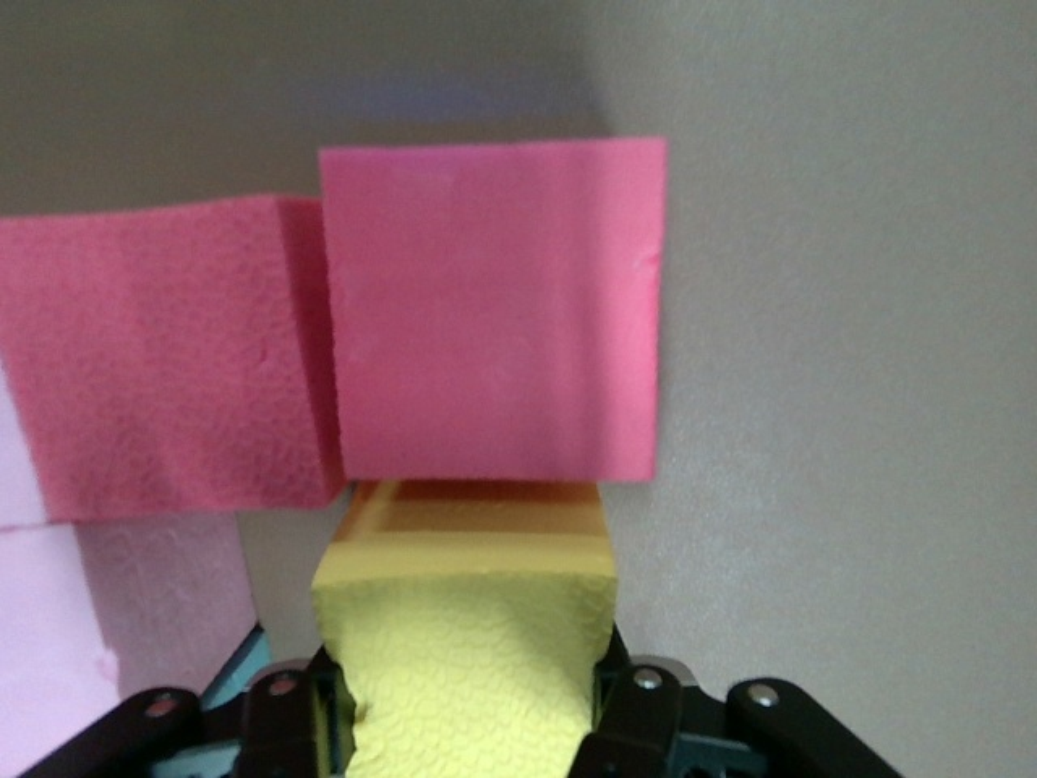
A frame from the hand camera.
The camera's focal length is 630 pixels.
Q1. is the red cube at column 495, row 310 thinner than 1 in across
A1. No

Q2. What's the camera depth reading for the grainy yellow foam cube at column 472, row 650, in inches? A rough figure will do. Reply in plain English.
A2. Around 5 in.

